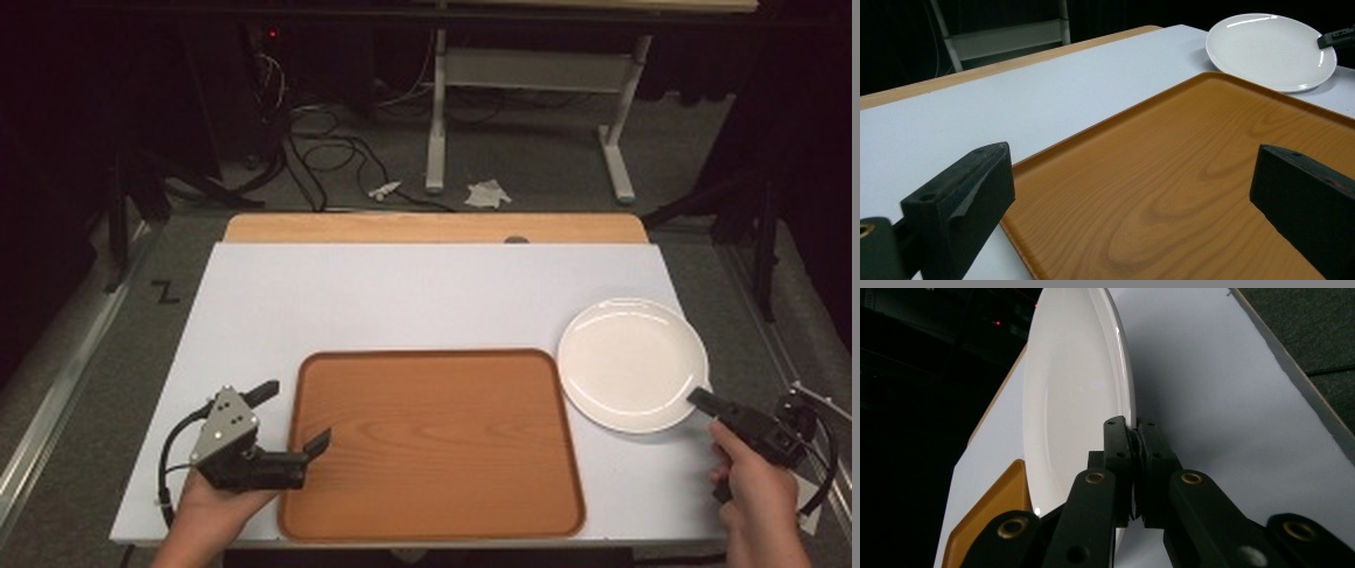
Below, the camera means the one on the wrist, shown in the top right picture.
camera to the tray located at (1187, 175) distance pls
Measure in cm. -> 24.6 centimeters
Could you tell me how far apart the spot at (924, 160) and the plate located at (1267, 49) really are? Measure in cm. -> 55.3 centimeters
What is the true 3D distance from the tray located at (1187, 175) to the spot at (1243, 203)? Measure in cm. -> 5.3 centimeters
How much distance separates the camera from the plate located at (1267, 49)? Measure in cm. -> 45.7 centimeters
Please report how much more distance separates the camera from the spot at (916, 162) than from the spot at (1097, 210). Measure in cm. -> 4.5 centimeters
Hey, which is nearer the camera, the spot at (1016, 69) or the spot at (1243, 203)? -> the spot at (1243, 203)
